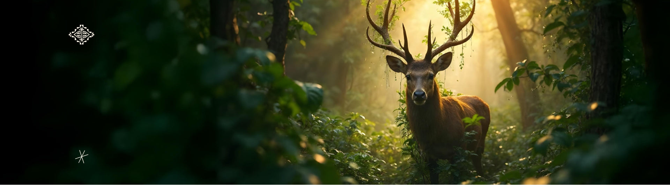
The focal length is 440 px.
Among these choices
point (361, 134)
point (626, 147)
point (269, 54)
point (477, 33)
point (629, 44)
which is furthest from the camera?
point (477, 33)

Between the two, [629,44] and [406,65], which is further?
[406,65]

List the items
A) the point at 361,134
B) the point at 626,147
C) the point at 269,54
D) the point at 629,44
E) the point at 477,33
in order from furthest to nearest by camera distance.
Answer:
the point at 477,33 → the point at 361,134 → the point at 629,44 → the point at 269,54 → the point at 626,147

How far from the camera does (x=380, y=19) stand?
7344mm

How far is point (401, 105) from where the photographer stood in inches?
290

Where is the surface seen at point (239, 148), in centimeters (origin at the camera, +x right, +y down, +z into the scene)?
(-48, 28, 222)

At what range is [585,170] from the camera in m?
1.89

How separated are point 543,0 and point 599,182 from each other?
583 inches

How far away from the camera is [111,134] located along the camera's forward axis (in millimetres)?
2275

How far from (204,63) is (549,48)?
4.75 metres

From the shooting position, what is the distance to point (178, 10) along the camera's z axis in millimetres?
2305

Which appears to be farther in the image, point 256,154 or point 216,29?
point 216,29

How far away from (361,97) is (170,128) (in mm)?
16527

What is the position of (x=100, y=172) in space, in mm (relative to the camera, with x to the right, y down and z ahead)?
(-1224, 417, 2283)

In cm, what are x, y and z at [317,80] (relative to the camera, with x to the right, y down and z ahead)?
(-71, -49, 1769)

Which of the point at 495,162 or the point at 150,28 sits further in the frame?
the point at 495,162

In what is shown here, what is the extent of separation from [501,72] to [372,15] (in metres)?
20.8

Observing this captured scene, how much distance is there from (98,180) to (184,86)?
706 mm

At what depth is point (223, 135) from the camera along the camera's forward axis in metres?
2.16

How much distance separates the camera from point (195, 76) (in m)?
2.15

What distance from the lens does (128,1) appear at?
7.63ft

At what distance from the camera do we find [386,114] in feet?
70.4

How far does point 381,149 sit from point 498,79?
100ft
